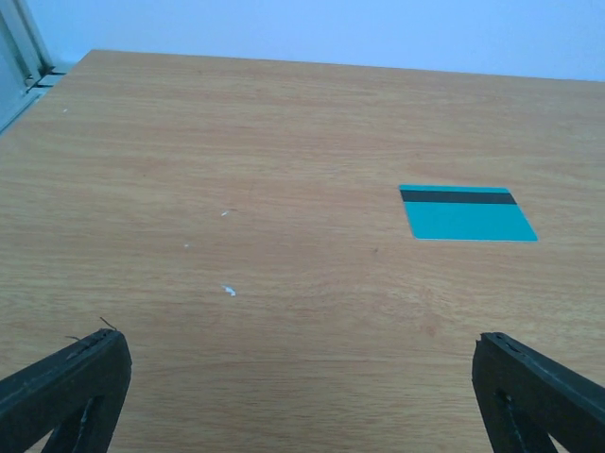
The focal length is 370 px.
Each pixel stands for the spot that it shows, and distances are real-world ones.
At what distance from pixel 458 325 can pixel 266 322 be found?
4.10 inches

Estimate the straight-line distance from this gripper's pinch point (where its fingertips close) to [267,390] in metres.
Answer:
0.089

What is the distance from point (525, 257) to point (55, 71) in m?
0.506

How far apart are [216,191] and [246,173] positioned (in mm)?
30

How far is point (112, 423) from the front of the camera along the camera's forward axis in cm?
8.6

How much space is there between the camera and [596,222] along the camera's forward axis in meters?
0.265

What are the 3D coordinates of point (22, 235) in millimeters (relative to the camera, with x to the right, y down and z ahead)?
(-173, 7, 229)

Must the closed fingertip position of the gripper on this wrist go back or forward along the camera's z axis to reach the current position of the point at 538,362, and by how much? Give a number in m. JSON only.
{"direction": "back", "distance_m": 0.020}

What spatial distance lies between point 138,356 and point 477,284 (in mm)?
192

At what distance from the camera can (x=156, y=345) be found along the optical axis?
184 mm

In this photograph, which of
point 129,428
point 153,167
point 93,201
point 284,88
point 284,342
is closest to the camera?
point 129,428

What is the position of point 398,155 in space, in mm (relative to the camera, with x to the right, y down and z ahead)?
(83, -57, 309)

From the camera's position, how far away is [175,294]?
20.5 cm

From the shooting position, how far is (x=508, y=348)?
82 millimetres

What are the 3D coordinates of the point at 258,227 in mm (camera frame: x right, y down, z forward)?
(-27, 3, 243)

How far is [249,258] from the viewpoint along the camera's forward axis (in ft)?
0.738

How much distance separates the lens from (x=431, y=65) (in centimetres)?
42.2

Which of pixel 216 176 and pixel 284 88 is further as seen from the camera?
pixel 284 88

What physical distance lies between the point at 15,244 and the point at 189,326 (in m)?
0.126

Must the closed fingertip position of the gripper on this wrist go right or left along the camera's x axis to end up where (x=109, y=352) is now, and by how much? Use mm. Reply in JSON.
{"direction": "left", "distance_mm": 45}

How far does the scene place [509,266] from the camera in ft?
0.758

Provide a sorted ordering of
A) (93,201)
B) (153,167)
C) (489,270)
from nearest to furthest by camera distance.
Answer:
(489,270) < (93,201) < (153,167)

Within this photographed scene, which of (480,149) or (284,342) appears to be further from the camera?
(480,149)

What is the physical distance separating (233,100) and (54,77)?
218 millimetres

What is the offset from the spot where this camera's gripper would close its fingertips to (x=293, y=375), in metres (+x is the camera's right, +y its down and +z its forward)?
(-0.004, 0.039, 0.082)

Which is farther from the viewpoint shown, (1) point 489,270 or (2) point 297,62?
(2) point 297,62

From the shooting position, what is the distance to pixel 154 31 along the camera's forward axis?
40.1 centimetres
